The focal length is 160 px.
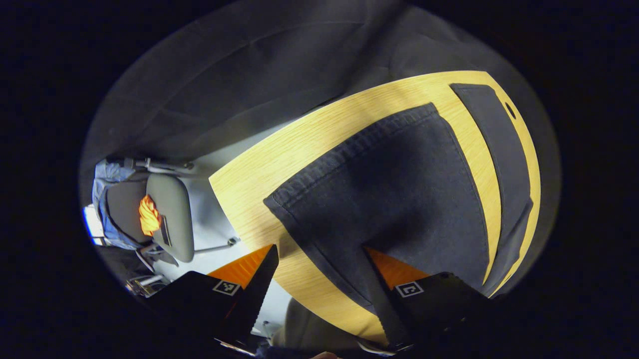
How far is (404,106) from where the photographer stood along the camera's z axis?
0.136 metres

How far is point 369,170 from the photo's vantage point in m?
0.137

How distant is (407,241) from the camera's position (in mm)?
133

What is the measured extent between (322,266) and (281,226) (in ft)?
0.206

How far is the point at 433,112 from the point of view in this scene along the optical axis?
0.129 metres

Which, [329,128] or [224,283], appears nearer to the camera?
[224,283]

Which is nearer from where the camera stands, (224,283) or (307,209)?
(224,283)

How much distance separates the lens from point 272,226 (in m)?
0.149

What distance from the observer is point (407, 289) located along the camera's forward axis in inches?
2.35

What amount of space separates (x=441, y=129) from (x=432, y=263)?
17.5 cm

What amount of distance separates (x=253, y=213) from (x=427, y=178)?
0.589 ft

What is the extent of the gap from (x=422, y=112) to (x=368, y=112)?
6.2 cm

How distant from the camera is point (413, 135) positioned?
133 mm

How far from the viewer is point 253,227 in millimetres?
151

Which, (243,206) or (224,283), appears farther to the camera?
(243,206)

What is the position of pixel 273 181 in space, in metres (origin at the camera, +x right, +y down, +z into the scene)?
(-0.043, -0.001, 0.148)

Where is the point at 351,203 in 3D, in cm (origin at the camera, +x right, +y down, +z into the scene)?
(2.9, 2.1, 13.8)

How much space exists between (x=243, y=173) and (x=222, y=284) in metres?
0.119

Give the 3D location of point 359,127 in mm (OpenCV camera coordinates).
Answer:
(38, -60, 141)

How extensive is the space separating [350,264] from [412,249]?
2.65 inches

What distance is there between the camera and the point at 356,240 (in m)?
0.137
